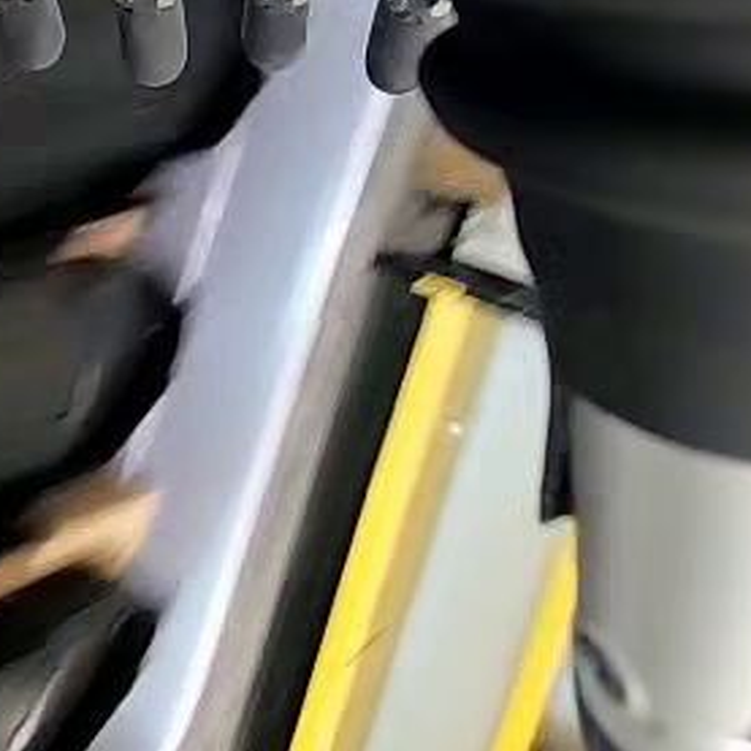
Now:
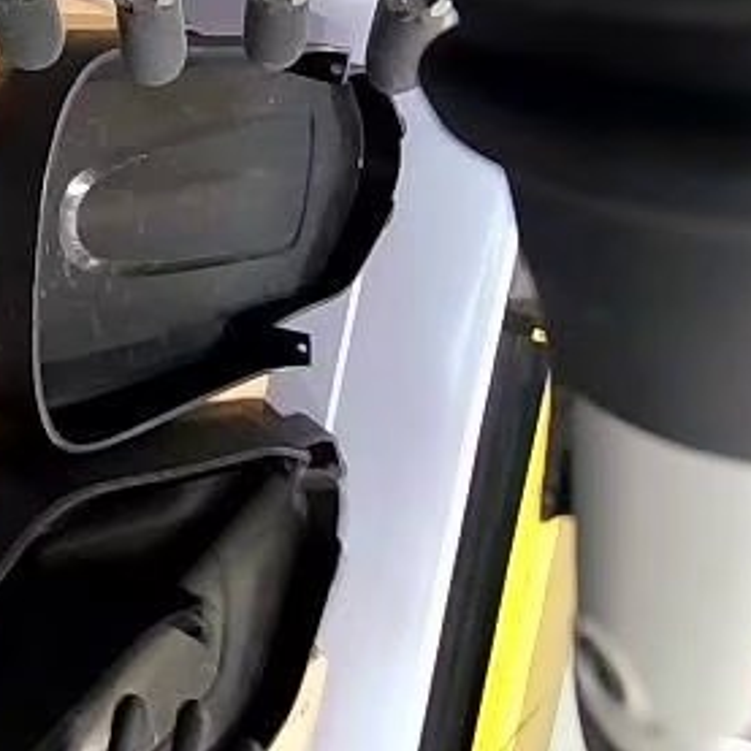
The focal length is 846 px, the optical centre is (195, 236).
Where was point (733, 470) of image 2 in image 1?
on the gripper
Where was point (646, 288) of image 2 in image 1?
on the gripper
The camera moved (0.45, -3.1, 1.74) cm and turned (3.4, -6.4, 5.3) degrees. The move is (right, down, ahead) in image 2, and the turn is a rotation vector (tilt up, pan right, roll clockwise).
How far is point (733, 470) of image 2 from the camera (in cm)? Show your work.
Match in image 1: it moves with the camera, so can't triangulate
Depth ~ 6.2 cm
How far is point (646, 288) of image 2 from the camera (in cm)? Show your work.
Match in image 1: it moves with the camera, so can't triangulate
Depth ~ 6.0 cm
